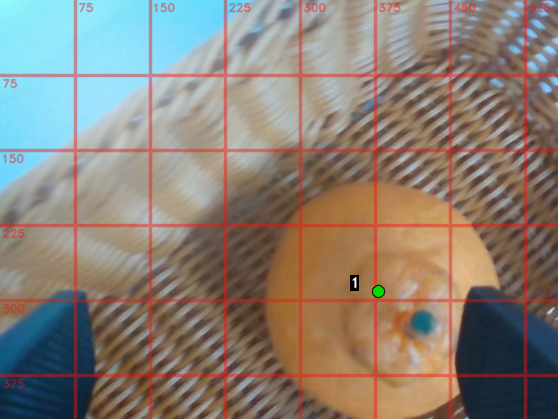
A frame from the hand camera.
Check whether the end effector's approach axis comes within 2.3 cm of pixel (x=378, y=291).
no
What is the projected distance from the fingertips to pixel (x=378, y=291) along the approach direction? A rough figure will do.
5 cm
